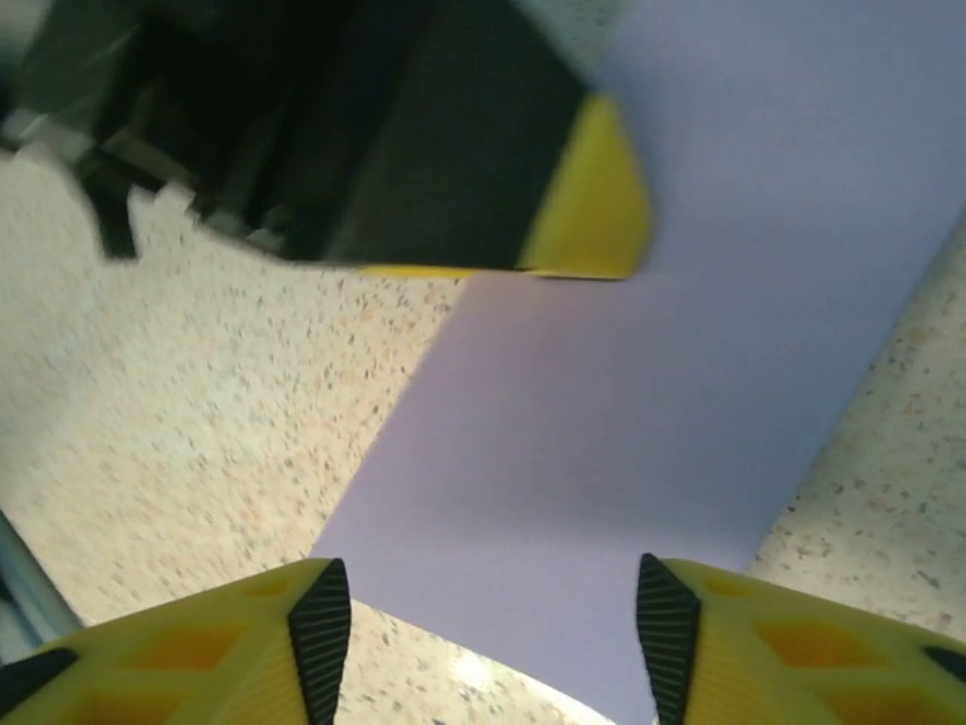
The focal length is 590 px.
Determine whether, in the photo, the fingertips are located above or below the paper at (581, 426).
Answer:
In the photo, the fingertips are below the paper at (581, 426).
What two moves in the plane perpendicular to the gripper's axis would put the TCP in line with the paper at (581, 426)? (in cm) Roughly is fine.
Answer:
Move the gripper 3 centimeters to the right and 3 centimeters down.
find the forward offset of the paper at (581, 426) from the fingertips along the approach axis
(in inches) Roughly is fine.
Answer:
The paper at (581, 426): 4 inches.
